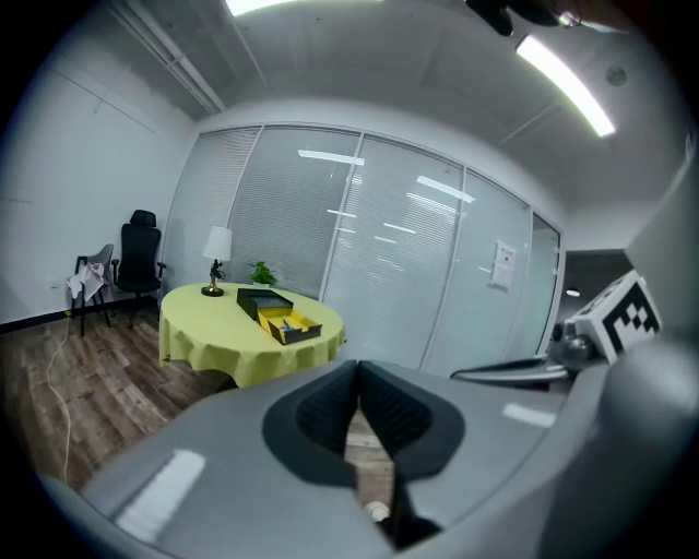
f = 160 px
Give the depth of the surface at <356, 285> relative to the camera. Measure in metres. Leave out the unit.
1.41

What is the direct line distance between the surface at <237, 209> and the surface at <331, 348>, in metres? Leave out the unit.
1.58

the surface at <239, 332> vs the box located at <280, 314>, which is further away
box located at <280, 314>

